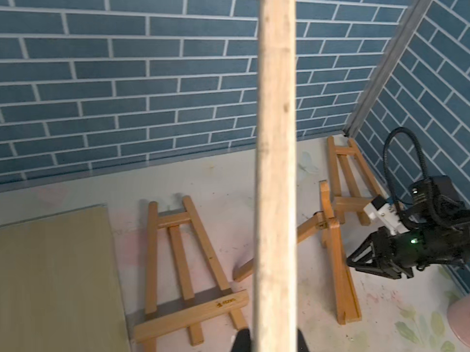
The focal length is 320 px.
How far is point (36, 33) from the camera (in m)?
0.503
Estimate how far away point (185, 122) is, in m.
0.769
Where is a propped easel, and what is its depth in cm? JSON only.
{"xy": [154, 327], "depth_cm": 51.8}
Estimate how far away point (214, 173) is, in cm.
79.2
